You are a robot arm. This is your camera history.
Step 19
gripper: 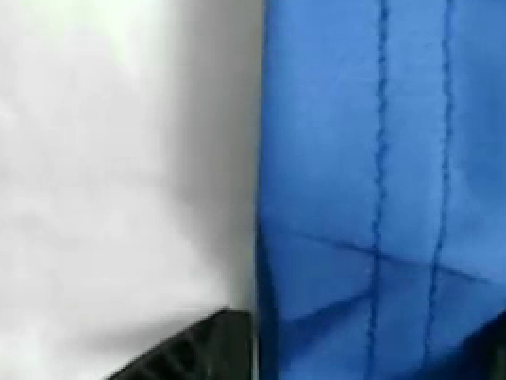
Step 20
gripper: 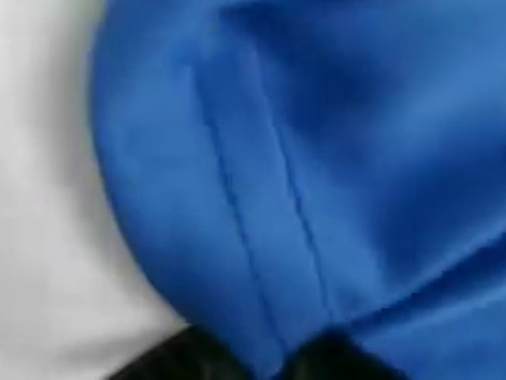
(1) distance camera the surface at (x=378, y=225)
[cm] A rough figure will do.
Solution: 12 centimetres.
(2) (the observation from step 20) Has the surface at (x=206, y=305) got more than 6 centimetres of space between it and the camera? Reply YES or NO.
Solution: YES.
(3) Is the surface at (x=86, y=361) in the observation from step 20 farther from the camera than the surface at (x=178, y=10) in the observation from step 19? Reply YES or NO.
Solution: YES.
